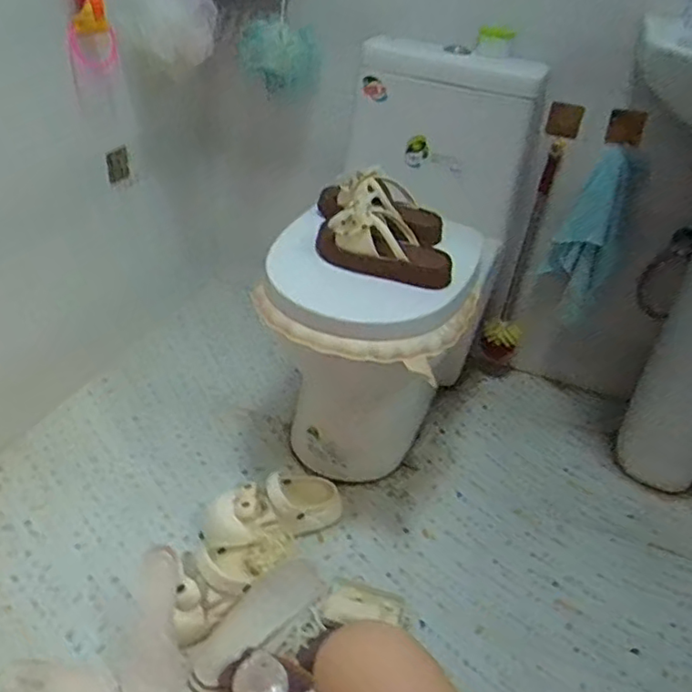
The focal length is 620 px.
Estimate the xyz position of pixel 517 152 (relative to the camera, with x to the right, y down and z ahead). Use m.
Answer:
(0.336, -0.378, 1.219)

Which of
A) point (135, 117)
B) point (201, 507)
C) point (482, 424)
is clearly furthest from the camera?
point (482, 424)

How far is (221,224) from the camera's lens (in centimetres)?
146.0

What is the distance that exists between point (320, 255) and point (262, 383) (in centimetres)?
46.9

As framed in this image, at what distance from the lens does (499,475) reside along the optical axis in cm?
123.1

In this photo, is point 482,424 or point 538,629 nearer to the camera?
point 538,629

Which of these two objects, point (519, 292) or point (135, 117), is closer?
point (135, 117)

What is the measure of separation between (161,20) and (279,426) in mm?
803

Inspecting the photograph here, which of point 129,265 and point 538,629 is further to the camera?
point 129,265

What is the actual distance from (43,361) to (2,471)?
0.25 meters

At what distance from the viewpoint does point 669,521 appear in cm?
120.5

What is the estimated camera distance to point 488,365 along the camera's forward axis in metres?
1.48

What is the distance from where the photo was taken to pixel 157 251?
1403 mm

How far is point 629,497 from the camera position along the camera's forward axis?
1225mm

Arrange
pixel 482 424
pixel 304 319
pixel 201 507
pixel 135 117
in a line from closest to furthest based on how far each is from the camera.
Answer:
pixel 304 319, pixel 201 507, pixel 135 117, pixel 482 424

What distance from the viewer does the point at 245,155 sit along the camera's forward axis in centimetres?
140.5

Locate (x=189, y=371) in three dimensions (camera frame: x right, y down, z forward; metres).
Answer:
(-0.352, 0.059, 1.408)

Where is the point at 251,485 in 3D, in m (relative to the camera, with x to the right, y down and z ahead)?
(-0.156, 0.232, 1.035)

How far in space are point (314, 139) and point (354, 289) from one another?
47.2 cm

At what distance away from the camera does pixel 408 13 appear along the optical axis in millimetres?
1292

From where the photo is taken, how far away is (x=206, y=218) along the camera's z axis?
1439 mm

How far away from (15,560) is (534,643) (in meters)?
0.81

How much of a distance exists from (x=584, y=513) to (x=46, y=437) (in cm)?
103.2
